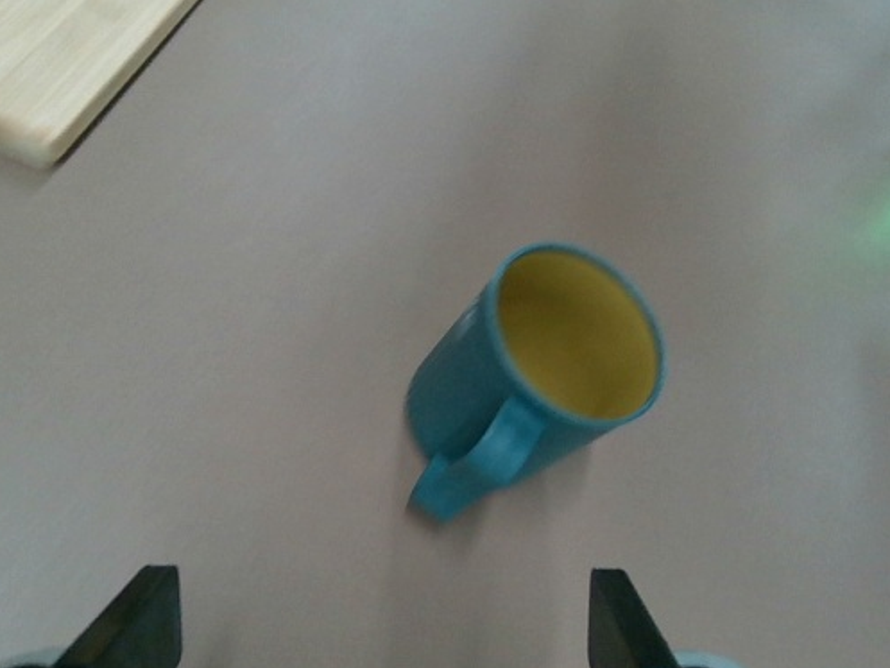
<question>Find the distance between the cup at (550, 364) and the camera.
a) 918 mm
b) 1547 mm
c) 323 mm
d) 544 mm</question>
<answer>c) 323 mm</answer>
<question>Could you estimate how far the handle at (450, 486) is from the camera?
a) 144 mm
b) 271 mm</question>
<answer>b) 271 mm</answer>
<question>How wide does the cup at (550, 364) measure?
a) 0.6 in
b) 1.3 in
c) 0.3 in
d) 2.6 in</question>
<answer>d) 2.6 in</answer>
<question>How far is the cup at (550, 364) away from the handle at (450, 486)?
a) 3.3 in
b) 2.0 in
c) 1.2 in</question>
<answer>a) 3.3 in</answer>
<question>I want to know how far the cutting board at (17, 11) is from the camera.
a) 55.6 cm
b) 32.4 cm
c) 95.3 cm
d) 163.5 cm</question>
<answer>b) 32.4 cm</answer>
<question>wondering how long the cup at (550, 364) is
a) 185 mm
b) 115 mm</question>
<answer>b) 115 mm</answer>
